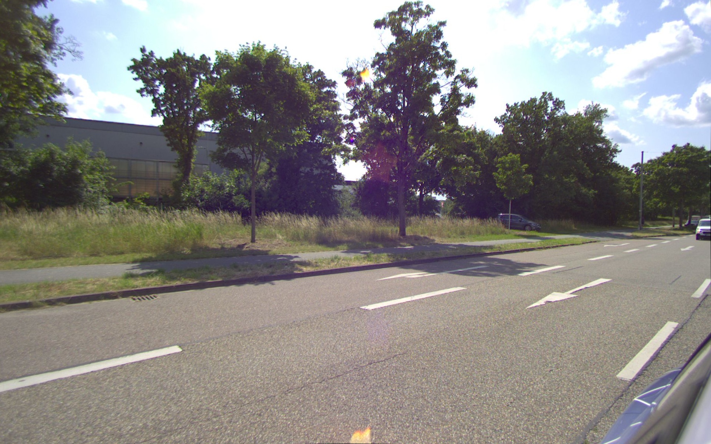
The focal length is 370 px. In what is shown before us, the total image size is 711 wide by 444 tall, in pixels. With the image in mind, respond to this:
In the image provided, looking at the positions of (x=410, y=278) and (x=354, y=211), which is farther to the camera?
(x=354, y=211)

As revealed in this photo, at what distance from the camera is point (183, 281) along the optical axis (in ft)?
25.3

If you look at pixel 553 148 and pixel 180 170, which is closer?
pixel 180 170

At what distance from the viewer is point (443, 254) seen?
14.3m

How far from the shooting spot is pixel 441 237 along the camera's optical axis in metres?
22.4

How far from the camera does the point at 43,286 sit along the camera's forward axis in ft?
22.5

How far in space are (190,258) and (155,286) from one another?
3938mm

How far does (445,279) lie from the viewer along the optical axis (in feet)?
30.3

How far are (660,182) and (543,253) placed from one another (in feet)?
162

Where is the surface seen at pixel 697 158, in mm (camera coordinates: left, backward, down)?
(-45663, -48405, -7481)

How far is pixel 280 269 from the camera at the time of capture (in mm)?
9579

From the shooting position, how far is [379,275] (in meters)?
9.75

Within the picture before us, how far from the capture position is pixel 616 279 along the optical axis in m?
9.34

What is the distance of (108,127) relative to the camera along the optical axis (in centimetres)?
3450

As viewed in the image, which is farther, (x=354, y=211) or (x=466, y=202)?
(x=466, y=202)

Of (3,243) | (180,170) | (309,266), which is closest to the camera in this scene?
(309,266)

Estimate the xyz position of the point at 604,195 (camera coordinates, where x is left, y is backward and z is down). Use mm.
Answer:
(-34797, -50388, -2981)

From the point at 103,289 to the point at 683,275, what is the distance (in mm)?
14299

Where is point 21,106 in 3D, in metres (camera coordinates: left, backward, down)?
(10.51, -11.74, -3.44)

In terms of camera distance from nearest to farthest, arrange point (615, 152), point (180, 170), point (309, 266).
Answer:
point (309, 266) < point (180, 170) < point (615, 152)

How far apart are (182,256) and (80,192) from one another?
1765 cm

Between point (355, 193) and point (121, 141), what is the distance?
2308 centimetres

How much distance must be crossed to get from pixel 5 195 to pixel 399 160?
24274 mm
